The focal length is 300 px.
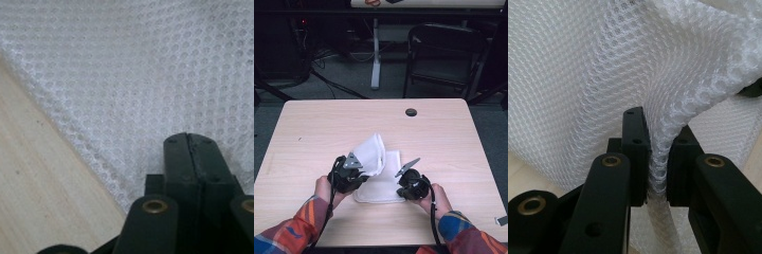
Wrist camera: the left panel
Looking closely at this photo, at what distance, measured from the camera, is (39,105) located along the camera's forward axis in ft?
0.428

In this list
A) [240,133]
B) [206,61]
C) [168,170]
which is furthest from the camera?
[206,61]

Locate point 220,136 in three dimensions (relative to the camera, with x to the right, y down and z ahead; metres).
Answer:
(0.031, 0.003, 0.097)

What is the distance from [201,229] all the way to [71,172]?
66 mm

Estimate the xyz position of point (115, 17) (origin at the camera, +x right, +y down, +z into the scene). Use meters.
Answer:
(-0.004, -0.046, 0.128)

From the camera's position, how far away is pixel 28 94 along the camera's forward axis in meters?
0.133

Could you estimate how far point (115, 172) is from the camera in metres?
0.103

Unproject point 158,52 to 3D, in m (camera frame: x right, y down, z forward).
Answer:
(0.013, -0.029, 0.119)

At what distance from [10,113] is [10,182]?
0.029 meters

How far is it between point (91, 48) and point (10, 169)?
59 mm

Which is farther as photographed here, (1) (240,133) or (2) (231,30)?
(2) (231,30)

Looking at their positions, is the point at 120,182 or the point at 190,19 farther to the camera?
the point at 190,19

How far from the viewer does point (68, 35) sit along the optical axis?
130 mm

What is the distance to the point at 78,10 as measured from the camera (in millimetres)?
131

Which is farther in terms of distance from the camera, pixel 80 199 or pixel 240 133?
pixel 80 199

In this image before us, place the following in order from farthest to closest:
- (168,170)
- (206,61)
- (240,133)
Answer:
(206,61) > (240,133) > (168,170)

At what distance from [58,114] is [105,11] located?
48 millimetres

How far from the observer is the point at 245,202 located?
0.207ft

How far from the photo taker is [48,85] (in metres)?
0.117

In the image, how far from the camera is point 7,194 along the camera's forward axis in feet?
0.408

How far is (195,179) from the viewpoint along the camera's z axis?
7.0 cm

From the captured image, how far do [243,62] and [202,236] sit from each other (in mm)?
70
